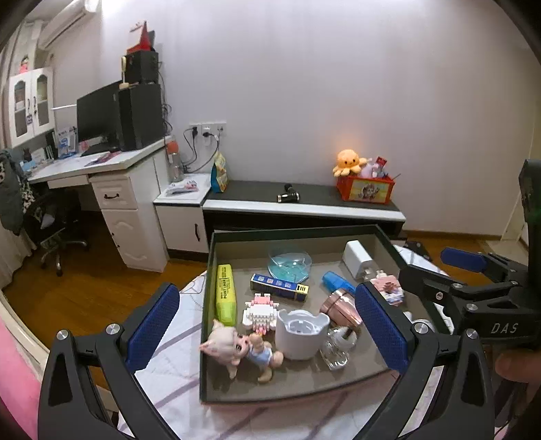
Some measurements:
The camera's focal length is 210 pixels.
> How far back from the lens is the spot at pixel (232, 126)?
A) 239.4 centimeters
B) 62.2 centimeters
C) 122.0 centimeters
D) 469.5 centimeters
C
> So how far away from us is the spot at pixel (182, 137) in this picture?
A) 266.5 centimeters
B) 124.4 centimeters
B
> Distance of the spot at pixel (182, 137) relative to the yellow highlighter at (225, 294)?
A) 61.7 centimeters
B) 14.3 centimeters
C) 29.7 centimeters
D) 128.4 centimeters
D
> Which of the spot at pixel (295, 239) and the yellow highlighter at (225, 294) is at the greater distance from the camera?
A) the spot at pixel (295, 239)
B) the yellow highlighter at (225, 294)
A
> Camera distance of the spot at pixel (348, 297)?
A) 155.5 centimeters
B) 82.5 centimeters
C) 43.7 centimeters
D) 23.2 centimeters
D
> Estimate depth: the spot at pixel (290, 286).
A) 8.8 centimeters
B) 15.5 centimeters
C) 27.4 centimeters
C
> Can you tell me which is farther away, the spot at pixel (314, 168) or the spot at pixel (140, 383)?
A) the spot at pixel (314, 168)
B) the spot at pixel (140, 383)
A
